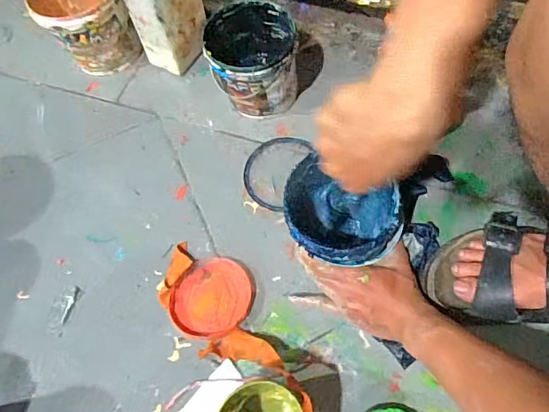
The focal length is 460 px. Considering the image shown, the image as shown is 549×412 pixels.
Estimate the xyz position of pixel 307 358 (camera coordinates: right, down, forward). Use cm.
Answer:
(4.1, 17.7, 54.6)

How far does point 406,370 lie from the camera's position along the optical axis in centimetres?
52.0

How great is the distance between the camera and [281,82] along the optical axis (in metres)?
0.633

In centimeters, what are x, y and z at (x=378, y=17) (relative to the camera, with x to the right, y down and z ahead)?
(16.6, -30.2, 69.7)

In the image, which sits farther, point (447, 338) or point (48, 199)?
point (48, 199)

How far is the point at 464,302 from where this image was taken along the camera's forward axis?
51.8 centimetres

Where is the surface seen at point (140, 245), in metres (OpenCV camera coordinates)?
(-0.173, 0.051, 0.638)

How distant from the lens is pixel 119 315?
60.4 cm

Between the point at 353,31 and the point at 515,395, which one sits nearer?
the point at 515,395

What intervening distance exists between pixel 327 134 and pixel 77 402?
443 millimetres

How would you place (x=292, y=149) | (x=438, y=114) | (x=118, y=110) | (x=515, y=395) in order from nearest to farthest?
(x=438, y=114)
(x=515, y=395)
(x=292, y=149)
(x=118, y=110)

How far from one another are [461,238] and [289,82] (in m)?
0.322

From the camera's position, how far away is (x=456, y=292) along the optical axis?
1.716 ft

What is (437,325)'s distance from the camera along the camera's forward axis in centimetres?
45.4

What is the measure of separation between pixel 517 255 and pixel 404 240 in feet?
0.434

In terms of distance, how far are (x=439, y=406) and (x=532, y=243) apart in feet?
0.704

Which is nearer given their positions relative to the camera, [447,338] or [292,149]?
[447,338]

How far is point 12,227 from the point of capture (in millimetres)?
673

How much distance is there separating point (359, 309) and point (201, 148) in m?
0.334

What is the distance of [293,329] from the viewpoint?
56.2 centimetres

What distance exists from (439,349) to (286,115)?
0.398 metres

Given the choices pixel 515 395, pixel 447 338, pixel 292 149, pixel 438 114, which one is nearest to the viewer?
pixel 438 114

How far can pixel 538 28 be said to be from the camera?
19.8 cm
